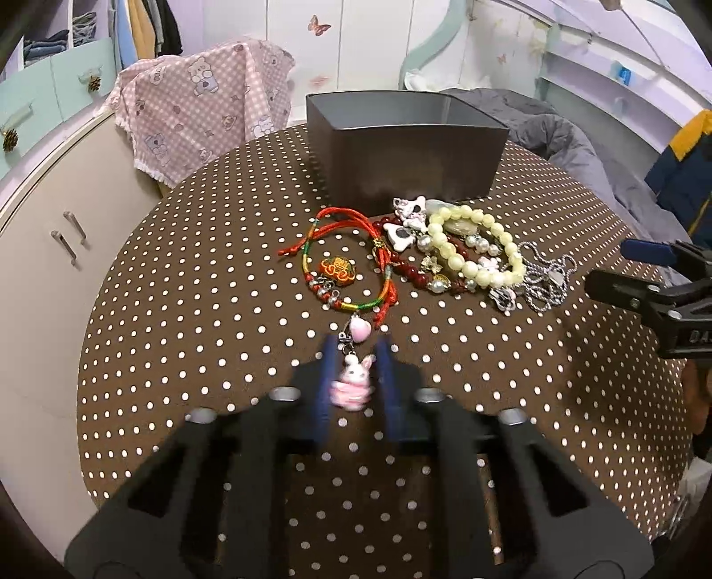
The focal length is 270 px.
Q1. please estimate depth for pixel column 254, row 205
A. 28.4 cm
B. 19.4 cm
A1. B. 19.4 cm

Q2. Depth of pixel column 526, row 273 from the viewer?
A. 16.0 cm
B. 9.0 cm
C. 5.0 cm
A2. A. 16.0 cm

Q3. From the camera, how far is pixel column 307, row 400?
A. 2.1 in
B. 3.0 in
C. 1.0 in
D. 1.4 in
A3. B. 3.0 in

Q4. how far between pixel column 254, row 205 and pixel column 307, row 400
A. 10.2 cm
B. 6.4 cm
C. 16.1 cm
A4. C. 16.1 cm

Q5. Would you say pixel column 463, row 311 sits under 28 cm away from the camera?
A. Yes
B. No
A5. A. Yes

